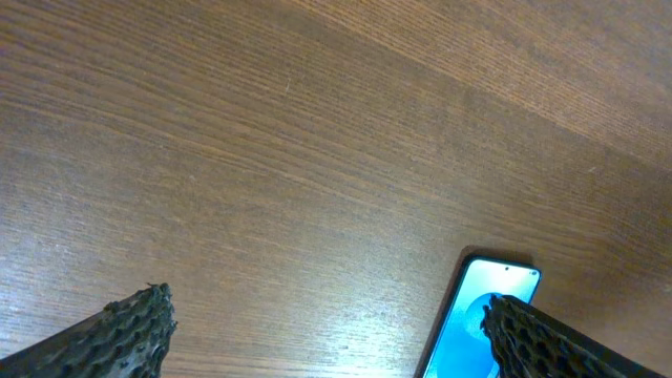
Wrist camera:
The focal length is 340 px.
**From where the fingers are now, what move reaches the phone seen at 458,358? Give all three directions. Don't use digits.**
eleven centimetres to the right / twenty centimetres down / thirteen centimetres forward

